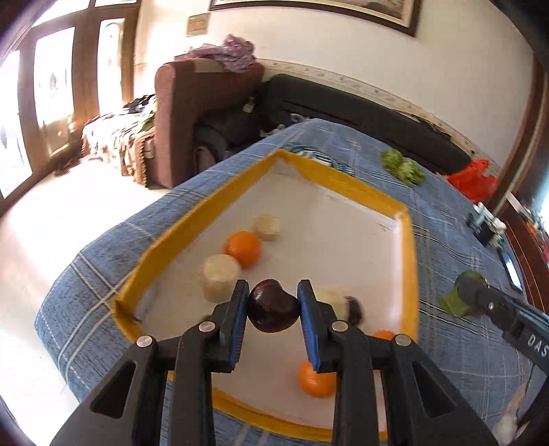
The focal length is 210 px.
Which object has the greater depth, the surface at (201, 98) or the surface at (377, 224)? Of the pair the surface at (201, 98) and the surface at (377, 224), the one farther out is the surface at (201, 98).
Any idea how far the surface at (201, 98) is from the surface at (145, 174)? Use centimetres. The real-world distance between the surface at (201, 98) and the surface at (145, 174) is approximately 70.0 cm.
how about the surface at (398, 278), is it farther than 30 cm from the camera no
